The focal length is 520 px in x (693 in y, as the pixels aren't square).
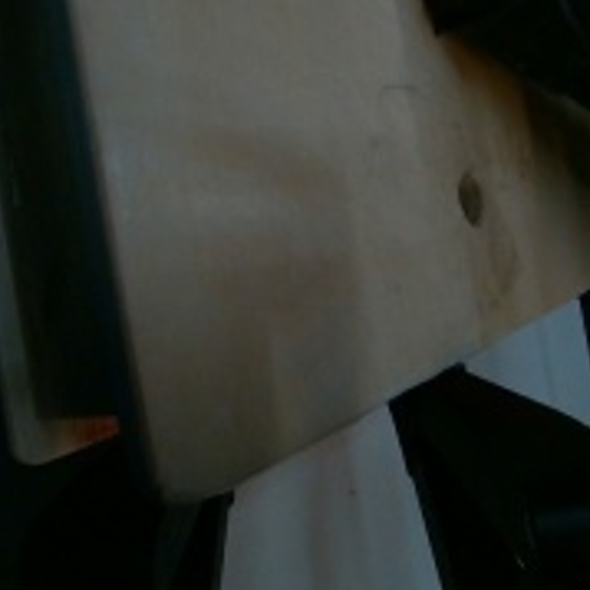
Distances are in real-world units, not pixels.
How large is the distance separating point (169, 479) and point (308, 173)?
0.129 feet

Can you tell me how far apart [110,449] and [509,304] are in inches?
3.32

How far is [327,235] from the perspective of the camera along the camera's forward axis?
0.08 m

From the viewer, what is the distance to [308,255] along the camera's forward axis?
8.0 cm

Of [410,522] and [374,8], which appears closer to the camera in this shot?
[374,8]

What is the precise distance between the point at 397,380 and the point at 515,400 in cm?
2.6

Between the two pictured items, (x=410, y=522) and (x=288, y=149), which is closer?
(x=288, y=149)

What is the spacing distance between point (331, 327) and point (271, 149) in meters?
0.02

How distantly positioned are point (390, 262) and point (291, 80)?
0.095ft

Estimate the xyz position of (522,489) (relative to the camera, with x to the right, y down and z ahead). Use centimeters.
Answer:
(3.3, 2.1, 7.5)

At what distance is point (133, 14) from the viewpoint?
0.07 metres

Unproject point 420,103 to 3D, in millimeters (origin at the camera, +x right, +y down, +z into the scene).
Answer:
(24, -27, 97)

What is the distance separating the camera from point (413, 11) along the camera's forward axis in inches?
3.86

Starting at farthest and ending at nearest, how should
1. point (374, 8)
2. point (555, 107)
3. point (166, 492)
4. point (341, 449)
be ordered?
1. point (341, 449)
2. point (555, 107)
3. point (374, 8)
4. point (166, 492)

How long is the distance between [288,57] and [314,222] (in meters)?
0.02

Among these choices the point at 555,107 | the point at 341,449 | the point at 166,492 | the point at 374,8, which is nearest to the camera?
the point at 166,492

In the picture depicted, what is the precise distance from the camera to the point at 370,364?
0.09m

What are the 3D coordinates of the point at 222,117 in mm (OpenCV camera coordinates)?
(-11, -20, 76)

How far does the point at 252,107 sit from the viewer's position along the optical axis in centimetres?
7.9

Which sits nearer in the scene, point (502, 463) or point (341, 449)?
point (502, 463)

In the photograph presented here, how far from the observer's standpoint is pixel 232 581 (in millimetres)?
162

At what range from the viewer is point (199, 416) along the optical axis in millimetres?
70

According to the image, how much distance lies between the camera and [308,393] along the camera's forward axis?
0.08 m
